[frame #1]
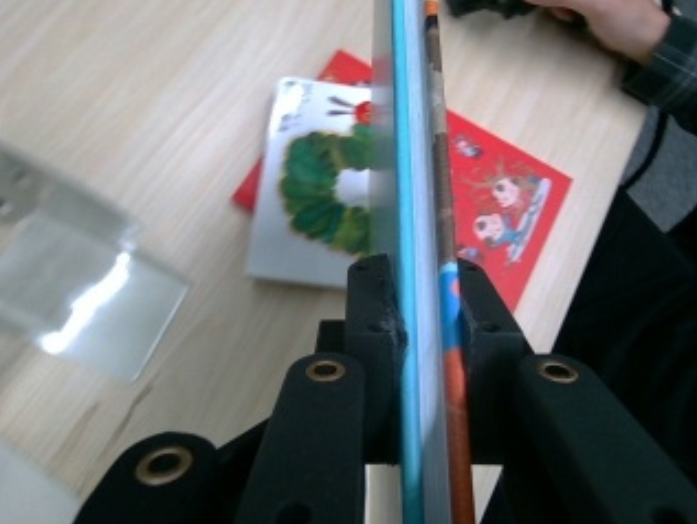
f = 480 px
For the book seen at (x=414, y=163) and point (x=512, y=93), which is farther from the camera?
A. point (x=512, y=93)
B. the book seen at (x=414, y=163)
A.

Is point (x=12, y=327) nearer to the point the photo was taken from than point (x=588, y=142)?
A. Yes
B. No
A.

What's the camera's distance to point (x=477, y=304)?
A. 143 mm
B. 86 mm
B.

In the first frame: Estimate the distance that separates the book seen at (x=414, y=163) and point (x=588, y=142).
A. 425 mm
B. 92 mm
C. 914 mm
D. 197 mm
A.

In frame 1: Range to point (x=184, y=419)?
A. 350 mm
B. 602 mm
A.

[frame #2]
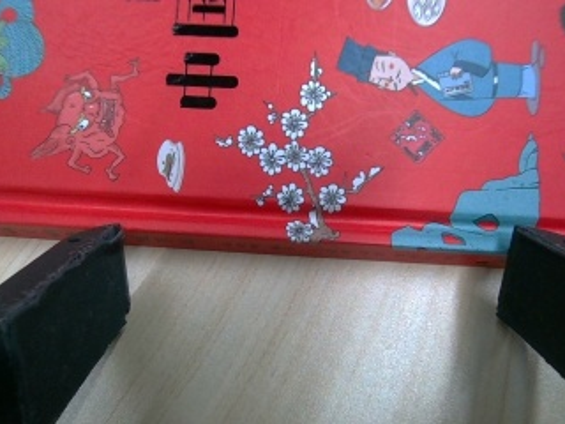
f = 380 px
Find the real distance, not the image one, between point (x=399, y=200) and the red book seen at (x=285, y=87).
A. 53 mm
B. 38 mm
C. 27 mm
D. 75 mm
B.

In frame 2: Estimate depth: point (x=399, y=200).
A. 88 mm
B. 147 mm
A.

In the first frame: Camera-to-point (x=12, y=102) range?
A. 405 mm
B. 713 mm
A.

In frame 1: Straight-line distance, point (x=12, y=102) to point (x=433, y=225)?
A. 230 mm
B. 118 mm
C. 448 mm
C.

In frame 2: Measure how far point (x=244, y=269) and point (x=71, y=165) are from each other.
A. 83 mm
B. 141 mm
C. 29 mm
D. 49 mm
D.

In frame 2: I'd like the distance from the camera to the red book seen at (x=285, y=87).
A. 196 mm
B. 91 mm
B.

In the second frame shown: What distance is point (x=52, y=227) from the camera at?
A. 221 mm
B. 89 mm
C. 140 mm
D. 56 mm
B.

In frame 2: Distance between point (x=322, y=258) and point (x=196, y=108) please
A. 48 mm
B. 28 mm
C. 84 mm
A.

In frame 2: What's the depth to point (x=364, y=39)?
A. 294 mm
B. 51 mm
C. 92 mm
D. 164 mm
C.

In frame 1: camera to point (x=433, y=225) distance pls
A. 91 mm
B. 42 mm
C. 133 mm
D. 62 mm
A.

